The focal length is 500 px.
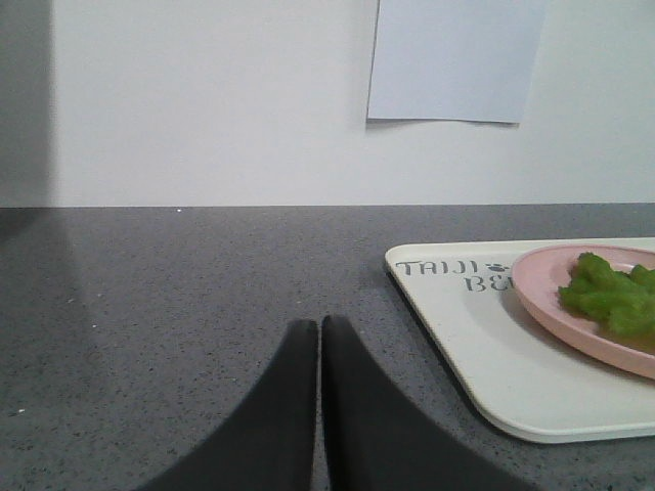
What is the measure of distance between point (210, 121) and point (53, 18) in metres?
0.200

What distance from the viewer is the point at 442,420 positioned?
11.29 inches

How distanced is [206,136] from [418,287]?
0.344m

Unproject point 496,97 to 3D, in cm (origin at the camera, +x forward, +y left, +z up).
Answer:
(65.7, -23.4, 16.1)

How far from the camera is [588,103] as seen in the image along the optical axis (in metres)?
0.677

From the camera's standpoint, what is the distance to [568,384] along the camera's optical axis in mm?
320

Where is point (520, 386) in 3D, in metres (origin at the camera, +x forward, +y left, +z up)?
(0.317, -0.127, -0.101)

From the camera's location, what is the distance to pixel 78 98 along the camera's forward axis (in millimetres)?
609

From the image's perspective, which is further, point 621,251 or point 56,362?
point 621,251

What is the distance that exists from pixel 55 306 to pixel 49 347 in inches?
2.43

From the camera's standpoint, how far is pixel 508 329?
380 millimetres

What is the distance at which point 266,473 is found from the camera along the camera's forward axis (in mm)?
61

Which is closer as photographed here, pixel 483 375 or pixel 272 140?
pixel 483 375

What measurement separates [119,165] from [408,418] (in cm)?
63.1

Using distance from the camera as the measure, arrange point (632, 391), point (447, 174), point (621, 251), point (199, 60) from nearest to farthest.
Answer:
point (632, 391)
point (621, 251)
point (199, 60)
point (447, 174)

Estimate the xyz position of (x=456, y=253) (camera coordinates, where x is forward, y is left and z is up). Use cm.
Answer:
(51.5, -14.4, -3.1)

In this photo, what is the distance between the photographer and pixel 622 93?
0.676 metres

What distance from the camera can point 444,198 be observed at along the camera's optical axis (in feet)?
2.304

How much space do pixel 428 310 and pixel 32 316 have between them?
0.300 meters

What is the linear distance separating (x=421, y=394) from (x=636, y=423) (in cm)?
11.3

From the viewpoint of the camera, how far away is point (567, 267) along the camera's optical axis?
456 millimetres

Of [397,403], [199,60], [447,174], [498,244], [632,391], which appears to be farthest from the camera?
[447,174]
